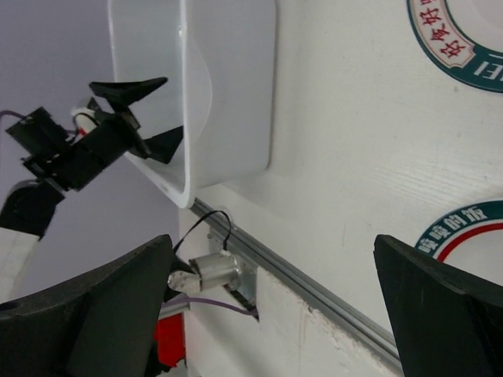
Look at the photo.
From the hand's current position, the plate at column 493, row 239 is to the right.
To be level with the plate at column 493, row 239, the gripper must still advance 6.8 cm.
